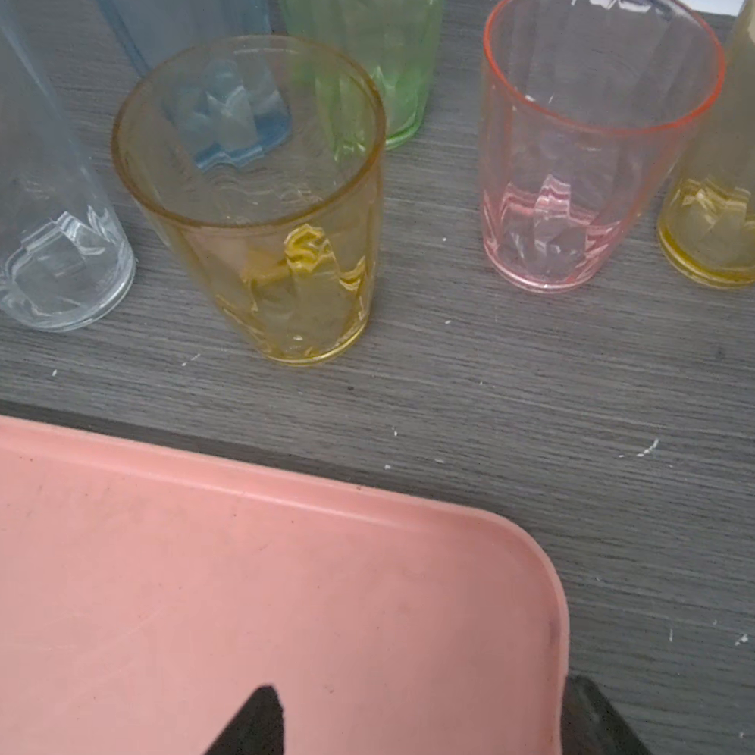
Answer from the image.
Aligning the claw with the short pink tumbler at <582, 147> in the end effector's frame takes 5 cm right and 8 cm up.
